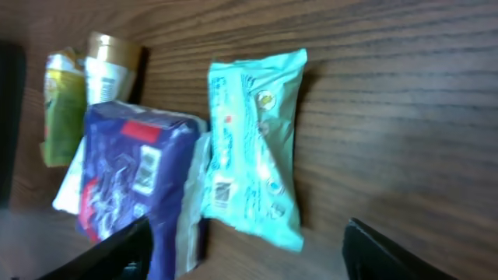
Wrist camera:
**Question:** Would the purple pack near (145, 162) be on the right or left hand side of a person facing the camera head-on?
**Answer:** right

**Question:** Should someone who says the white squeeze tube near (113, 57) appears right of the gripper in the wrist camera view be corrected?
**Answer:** yes

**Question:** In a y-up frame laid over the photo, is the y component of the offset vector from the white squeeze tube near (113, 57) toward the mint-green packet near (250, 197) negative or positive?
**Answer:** negative

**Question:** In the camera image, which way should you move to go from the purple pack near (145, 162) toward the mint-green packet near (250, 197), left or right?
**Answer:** right

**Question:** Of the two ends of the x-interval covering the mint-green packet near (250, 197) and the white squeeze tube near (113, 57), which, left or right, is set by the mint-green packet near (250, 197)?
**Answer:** right

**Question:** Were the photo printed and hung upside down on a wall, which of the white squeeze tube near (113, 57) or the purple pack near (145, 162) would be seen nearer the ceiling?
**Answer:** the purple pack

